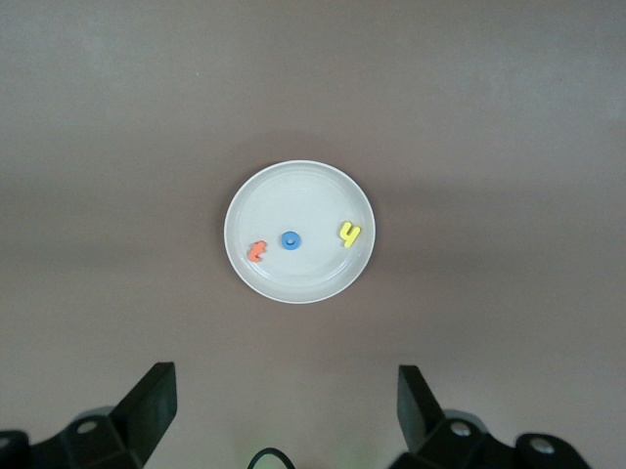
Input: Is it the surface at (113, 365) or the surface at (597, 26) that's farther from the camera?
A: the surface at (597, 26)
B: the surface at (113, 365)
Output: B: the surface at (113, 365)
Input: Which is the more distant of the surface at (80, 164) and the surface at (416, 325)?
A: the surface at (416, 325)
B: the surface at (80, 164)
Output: A: the surface at (416, 325)
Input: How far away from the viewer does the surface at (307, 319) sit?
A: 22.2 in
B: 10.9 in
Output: A: 22.2 in
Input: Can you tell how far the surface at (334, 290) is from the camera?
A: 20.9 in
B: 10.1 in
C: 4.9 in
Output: A: 20.9 in
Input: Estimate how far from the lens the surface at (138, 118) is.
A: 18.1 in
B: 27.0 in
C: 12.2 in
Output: A: 18.1 in
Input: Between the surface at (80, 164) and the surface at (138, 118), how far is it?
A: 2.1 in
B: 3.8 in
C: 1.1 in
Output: B: 3.8 in
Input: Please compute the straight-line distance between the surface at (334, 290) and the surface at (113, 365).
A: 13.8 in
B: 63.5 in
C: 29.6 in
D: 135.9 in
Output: A: 13.8 in
